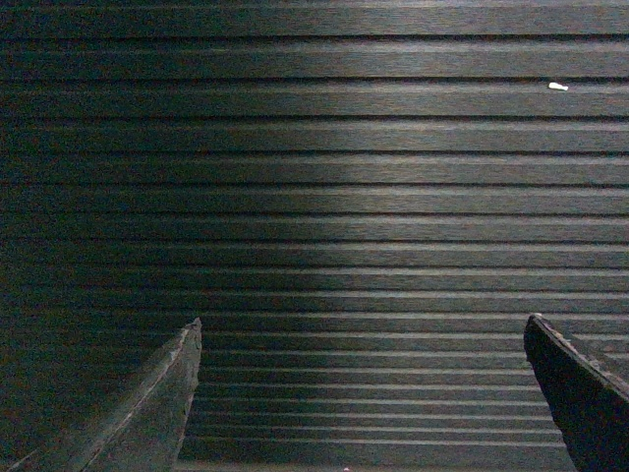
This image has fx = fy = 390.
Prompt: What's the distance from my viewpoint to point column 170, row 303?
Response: About 13.0 inches

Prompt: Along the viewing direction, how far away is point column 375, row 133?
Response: About 10.1 inches

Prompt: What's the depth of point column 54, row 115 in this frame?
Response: About 10.3 inches

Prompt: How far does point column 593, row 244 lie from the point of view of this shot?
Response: About 11.6 inches

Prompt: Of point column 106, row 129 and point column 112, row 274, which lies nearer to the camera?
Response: Point column 106, row 129

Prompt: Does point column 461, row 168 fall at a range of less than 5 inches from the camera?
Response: No

